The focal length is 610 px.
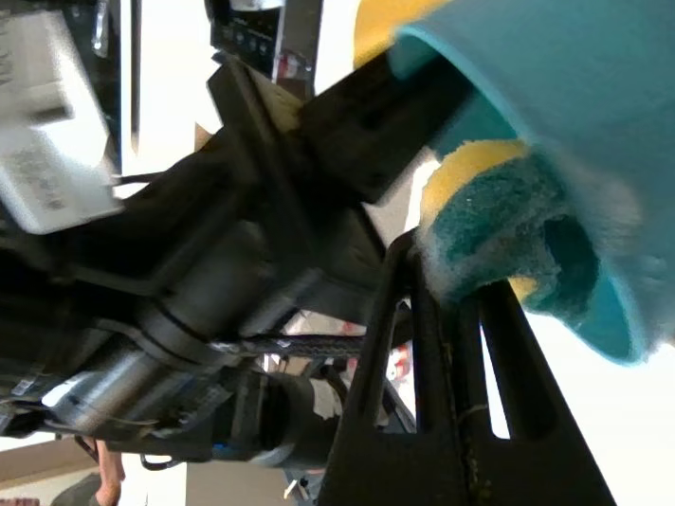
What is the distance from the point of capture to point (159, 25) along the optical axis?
1.037 m

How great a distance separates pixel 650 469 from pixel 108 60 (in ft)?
3.594

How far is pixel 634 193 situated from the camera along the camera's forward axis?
0.383 feet

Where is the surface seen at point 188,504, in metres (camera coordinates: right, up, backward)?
(-0.365, -0.616, -1.495)

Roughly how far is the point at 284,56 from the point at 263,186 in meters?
0.496

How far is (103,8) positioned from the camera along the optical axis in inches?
40.92

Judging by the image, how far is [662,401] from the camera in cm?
28.0

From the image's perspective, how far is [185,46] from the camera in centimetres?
95.3

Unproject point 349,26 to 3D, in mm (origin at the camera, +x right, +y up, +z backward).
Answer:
(11, 193, -526)

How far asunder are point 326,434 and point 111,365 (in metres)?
0.344

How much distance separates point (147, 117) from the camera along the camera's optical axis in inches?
46.13

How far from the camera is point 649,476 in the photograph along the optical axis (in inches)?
11.37

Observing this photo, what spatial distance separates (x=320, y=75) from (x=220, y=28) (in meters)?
0.234

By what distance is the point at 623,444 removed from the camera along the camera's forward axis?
301 mm

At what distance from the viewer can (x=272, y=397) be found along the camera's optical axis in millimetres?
516

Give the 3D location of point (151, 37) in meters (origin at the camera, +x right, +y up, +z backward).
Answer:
(-0.319, 0.370, -1.085)
